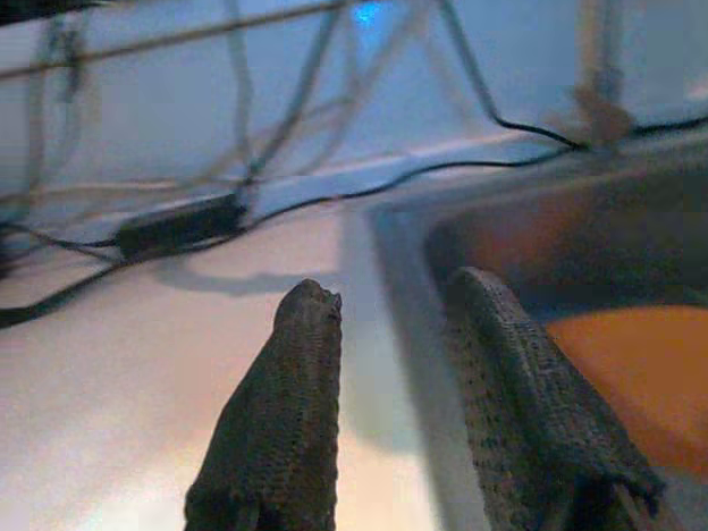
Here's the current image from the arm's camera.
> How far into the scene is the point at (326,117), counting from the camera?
about 19.6 inches
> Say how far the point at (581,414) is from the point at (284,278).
about 12.8 inches
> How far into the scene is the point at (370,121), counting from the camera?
about 19.9 inches
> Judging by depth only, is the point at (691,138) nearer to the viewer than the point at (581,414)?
no
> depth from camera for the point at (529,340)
about 2.8 inches
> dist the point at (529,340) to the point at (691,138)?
about 22.0 inches
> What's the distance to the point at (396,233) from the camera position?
about 16.3 inches
